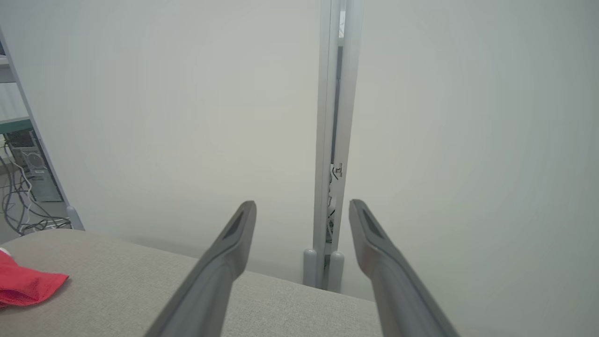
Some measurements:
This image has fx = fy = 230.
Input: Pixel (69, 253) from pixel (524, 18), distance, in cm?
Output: around 92.5 cm
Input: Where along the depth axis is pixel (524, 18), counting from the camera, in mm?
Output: around 355 mm
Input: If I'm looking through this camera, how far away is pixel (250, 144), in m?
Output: around 0.576 m
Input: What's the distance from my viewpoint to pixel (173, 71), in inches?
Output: around 22.3 in
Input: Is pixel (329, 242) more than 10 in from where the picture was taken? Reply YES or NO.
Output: YES
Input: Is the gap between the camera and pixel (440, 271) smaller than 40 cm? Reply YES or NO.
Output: NO
